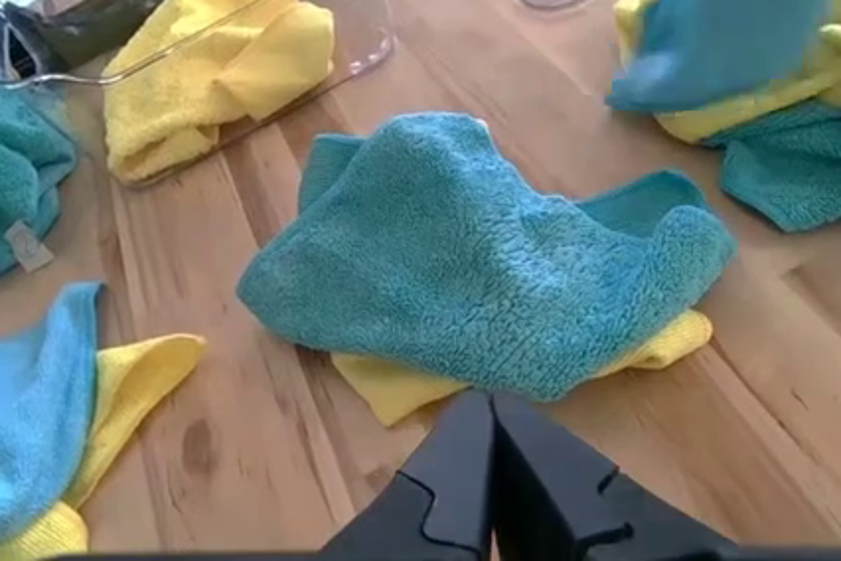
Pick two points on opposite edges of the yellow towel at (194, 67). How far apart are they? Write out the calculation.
Real size ~ 17.6 cm
Edge pixels: (105, 120), (306, 2)
Apparent size = sqrt((306 - 105)**2 + (120 - 2)**2) = 233 px
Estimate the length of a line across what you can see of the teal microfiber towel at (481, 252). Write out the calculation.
Real size ~ 20.0 cm
Edge pixels: (300, 211), (693, 301)
Apparent size = sqrt((693 - 300)**2 + (301 - 211)**2) = 403 px
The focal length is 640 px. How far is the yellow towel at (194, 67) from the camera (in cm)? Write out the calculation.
Distance from the camera = focal length * real size / apparent size = 640 * 17.6 / 233 = 48.3 cm
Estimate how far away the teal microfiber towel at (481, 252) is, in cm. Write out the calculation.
Distance from the camera = focal length * real size / apparent size = 640 * 20.0 / 403 = 31.8 cm
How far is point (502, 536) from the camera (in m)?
0.090
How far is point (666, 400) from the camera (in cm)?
28.0
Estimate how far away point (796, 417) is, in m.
0.261
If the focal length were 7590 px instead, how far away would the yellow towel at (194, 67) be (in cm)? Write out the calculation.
Distance from the camera = focal length * real size / apparent size = 7590 * 17.6 / 233 = 573.3 cm
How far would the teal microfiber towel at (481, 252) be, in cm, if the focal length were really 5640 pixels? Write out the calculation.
Distance from the camera = focal length * real size / apparent size = 5640 * 20.0 / 403 = 279.9 cm
